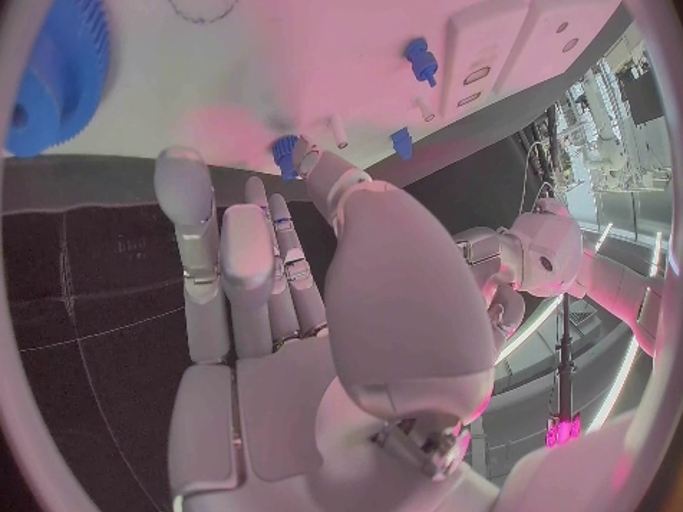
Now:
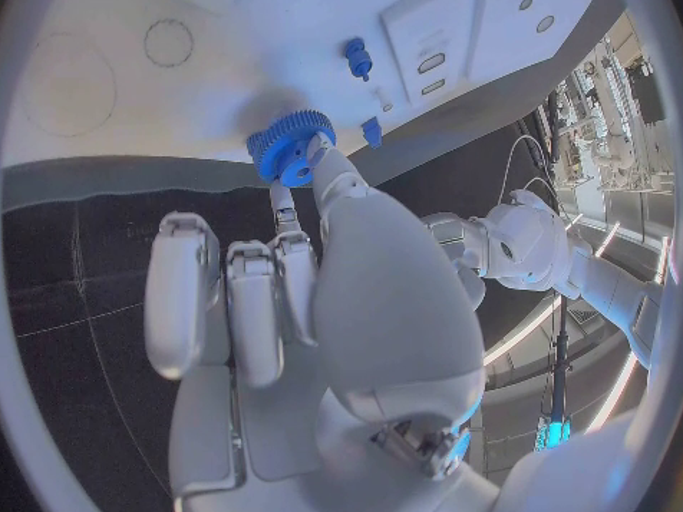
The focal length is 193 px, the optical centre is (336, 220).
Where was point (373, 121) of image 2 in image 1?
[404, 131]
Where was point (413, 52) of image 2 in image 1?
[469, 62]
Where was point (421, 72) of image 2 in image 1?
[466, 83]
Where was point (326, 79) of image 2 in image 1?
[378, 80]
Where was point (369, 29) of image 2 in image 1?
[435, 31]
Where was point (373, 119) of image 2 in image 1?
[404, 129]
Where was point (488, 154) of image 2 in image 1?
[491, 163]
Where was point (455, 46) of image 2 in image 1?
[500, 61]
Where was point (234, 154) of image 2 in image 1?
[254, 161]
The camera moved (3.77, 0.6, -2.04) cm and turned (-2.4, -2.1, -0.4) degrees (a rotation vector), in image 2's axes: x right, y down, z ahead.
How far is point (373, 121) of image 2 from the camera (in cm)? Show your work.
Same point in image 1: (404, 131)
Lens distortion: too large to triangulate
Depth by eye ≈ 20.1 cm
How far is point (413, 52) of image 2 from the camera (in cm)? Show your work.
Same point in image 1: (469, 62)
Lens distortion: too large to triangulate
Depth by eye ≈ 10.8 cm
